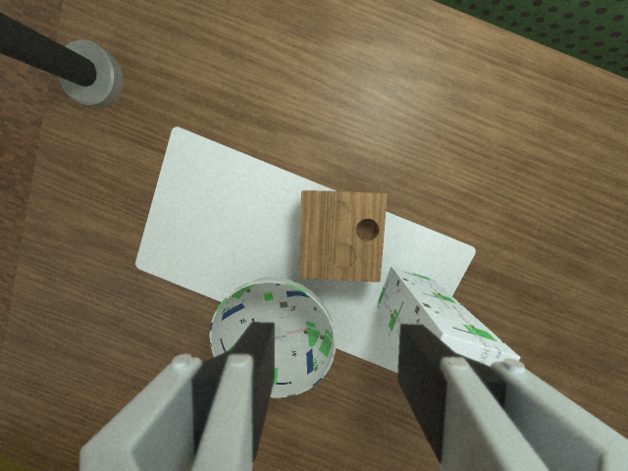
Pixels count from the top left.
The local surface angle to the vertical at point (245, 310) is 45 deg.
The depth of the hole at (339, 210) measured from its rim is 0.5 cm.
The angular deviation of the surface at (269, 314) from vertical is 90 deg.
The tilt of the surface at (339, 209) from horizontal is 0 deg.
